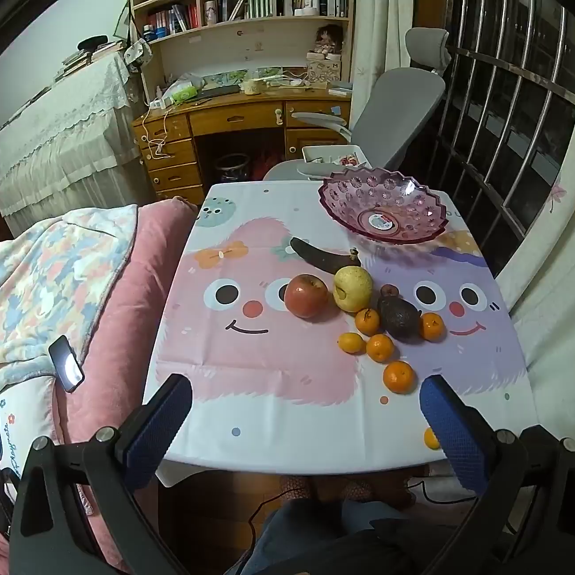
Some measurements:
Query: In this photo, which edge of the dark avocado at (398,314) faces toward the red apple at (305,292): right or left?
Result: left
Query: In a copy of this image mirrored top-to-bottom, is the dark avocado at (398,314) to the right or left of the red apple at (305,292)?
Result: right
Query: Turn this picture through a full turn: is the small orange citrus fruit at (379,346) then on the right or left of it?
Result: right
